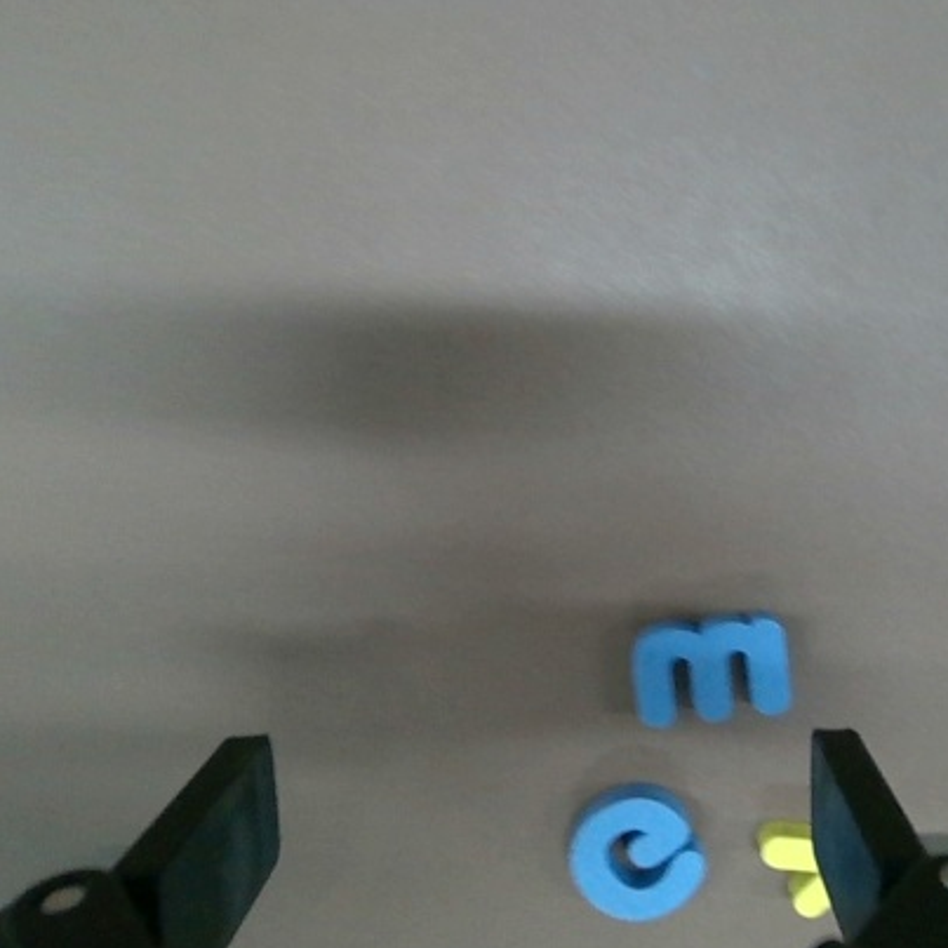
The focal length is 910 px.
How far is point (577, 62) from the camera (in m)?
0.208
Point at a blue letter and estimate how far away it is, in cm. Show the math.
Position in the image: (633, 855)
Endpoints: (606, 794), (660, 917)
Apparent size = √((660 - 606)² + (917 - 794)²) = 134 px
Actual size ≈ 3.4 cm
Depth = focal length × actual size / apparent size = 910 × 3.4 / 134 = 23.1 cm
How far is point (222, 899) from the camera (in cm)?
12.7
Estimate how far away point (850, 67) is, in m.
0.208
